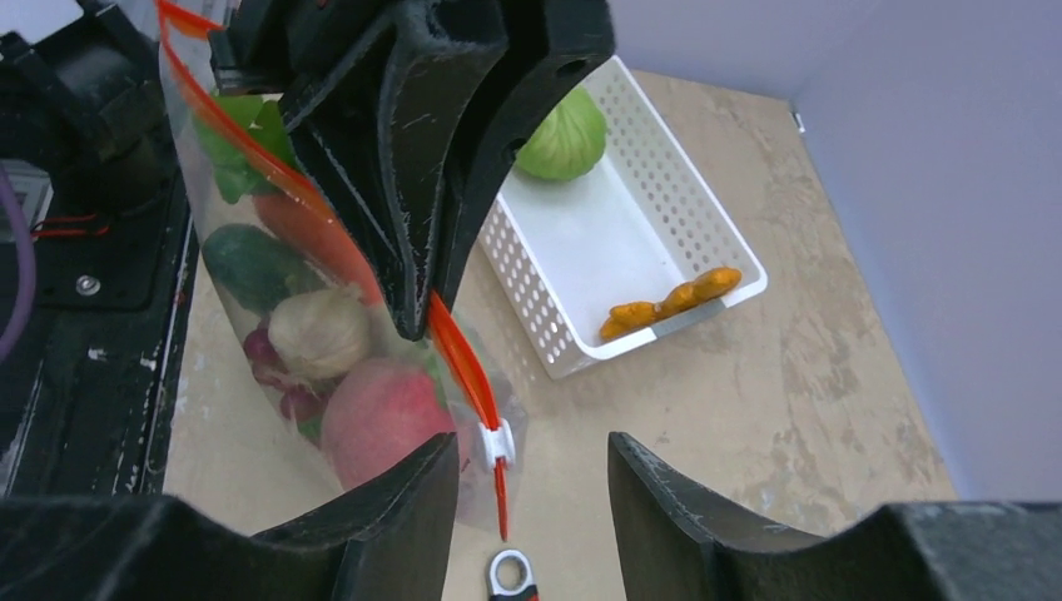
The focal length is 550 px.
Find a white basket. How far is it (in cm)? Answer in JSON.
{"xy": [595, 241], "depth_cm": 54.4}
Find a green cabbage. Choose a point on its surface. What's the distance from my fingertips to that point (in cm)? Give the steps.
Where the fingertips would meet: at (532, 441), depth ≈ 14.6 cm
Green cabbage: at (562, 150), depth ≈ 49.4 cm
Ahead = object depth − fingertip depth = 49.4 − 14.6 = 34.8 cm
Right of the fingertips ≈ 2.3 cm
Down from the fingertips ≈ -17.8 cm
Distance = √(ahead² + right² + down²) = √(34.8² + 2.3² + (-17.8)²) = 39.2 cm
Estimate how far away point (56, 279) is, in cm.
36.6
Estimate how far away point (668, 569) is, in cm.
7.1
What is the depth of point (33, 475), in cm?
31.8
